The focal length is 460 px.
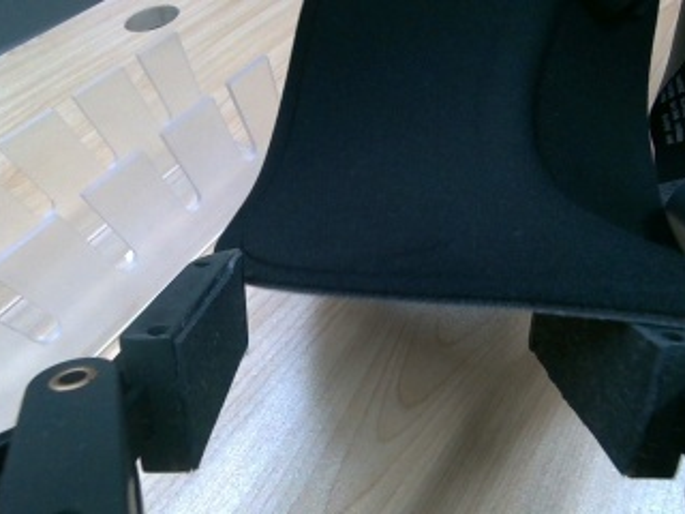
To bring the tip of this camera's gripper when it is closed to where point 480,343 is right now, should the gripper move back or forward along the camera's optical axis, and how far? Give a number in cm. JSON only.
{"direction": "forward", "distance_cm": 7.1}

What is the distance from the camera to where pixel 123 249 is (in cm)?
18.9

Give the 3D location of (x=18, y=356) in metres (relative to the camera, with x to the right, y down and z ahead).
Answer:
(-0.119, 0.036, 0.168)

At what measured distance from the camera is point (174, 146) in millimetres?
189

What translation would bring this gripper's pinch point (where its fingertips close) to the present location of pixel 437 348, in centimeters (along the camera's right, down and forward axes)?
(2.8, 3.0, 7.2)

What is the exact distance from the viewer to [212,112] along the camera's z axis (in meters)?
0.20

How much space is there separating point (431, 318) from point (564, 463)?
0.07m

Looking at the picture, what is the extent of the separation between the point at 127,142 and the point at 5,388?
0.425 ft

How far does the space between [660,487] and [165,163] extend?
213 millimetres

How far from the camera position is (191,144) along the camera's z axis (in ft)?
0.64

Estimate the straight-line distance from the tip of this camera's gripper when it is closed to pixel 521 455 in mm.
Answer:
91

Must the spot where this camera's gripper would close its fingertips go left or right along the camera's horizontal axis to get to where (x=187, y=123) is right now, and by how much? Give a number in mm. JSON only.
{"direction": "left", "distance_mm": 74}

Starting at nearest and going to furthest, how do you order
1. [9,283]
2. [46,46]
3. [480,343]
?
[9,283] < [480,343] < [46,46]

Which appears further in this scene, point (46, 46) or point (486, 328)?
point (46, 46)

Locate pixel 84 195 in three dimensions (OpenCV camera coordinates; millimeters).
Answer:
(-92, -22, 166)

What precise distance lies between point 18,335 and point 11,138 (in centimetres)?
8.7

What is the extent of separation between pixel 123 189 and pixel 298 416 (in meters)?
0.11

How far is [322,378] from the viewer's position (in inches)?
7.20

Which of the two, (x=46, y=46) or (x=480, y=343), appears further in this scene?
(x=46, y=46)

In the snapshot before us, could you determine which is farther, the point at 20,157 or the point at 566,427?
the point at 20,157

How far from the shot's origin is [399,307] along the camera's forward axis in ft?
0.65

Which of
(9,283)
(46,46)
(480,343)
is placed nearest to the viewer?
(9,283)

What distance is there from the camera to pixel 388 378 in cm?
17.9

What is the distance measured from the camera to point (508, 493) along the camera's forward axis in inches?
5.88

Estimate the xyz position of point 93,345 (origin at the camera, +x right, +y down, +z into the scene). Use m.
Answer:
(-0.106, 0.038, 0.196)

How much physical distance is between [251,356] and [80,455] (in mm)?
145

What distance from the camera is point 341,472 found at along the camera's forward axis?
0.527ft
